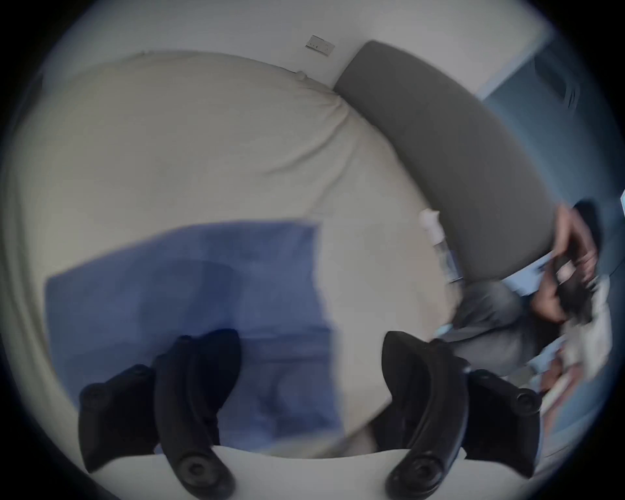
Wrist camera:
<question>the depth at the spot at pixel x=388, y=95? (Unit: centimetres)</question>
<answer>66.5</answer>
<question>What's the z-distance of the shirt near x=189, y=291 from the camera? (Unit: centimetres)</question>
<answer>13.4</answer>
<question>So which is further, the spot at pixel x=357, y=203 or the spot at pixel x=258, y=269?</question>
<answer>spot at pixel x=357, y=203</answer>
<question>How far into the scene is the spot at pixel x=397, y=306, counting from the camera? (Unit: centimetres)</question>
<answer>27.1</answer>
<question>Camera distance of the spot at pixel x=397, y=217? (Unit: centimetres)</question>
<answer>40.6</answer>
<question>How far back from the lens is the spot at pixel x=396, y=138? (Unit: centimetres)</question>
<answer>70.2</answer>
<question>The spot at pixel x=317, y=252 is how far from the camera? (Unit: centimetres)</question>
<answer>22.8</answer>
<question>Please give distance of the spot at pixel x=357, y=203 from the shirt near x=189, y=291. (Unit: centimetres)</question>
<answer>29.9</answer>
